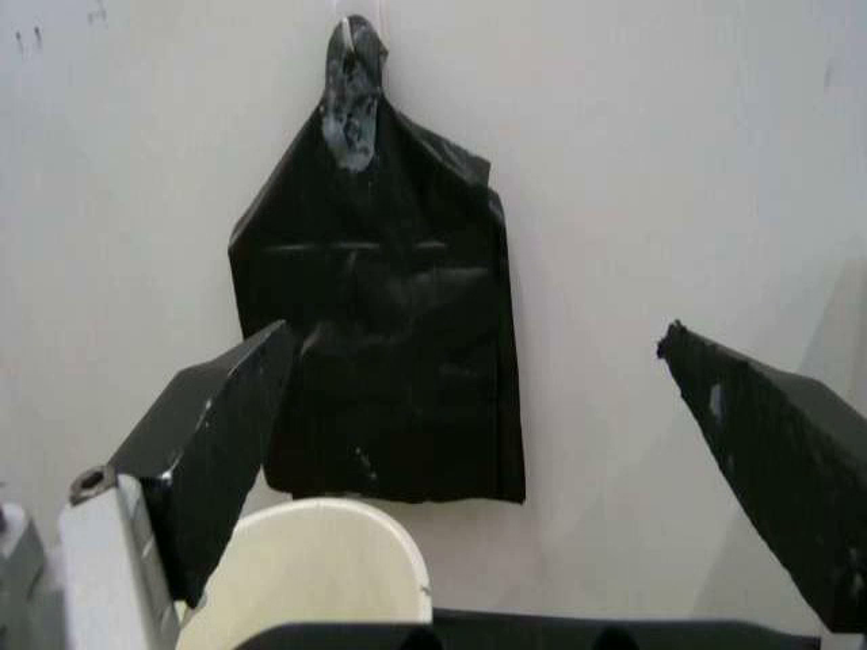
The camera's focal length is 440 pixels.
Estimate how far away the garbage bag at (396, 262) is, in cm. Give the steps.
Actual size ≈ 31.4 cm
Opposite edges: (234, 276), (506, 253)
Size in pixels = sqrt((506 - 234)^2 + (276 - 253)^2) = 273 px
Distance from the camera = focal length * actual size / size in pixels = 440 * 31.4 / 273 = 50.6 cm
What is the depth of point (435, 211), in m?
0.462
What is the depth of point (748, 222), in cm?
43.9
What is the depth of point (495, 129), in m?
0.470
